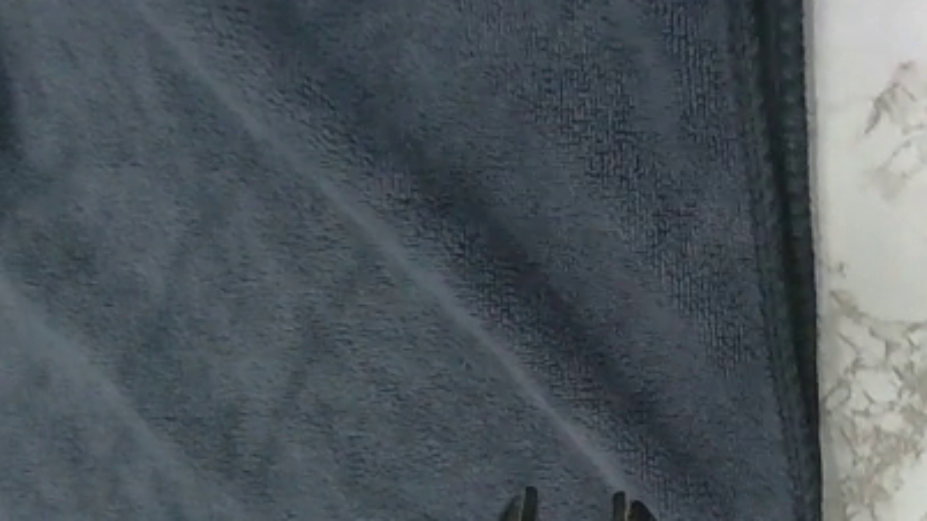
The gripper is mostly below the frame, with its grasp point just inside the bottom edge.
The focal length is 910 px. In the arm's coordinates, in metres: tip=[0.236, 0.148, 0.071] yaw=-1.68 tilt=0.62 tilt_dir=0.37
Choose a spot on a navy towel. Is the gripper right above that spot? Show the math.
Navy towel: at (323, 194)
Going straight down, the gripper lands at: (661, 400)
Offset right in the image ≈ -0.084 m
Offset up in the image ≈ 0.044 m
Image right, in the arm's axes = (cos(yaw), sin(yaw)) = (cos(-1.68), sin(-1.68)) = (-0.109, -0.994)
Image up, in the arm's axes = (-sin(yaw), cos(yaw)) = (0.994, -0.109)
Move = offset right * image right + offset up * image up = -0.084 * (-0.109, -0.994) + 0.044 * (0.994, -0.109) = (0.053, 0.079) m
Target = tip + move = (0.236, 0.148) + (0.053, 0.079) = (0.289, 0.227) m
Distance to move = sqrt(0.053^2 + 0.079^2) = 0.095 m
Lined up (within 0.02 m)? 0.095 >= 0.02, so no
